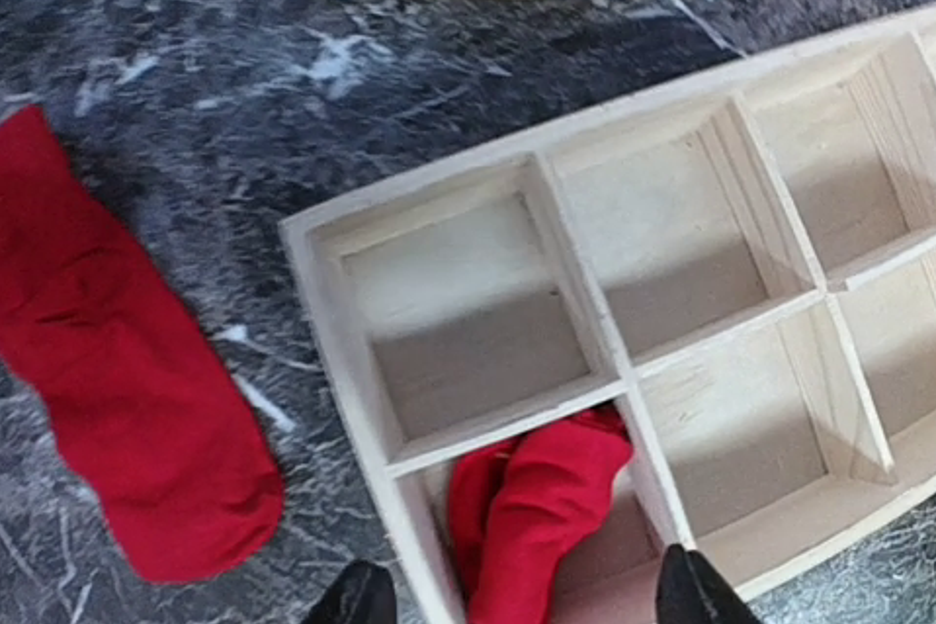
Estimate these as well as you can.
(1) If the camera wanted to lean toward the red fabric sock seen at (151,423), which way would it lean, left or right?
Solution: left
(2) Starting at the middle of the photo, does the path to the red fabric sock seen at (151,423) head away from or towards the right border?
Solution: away from
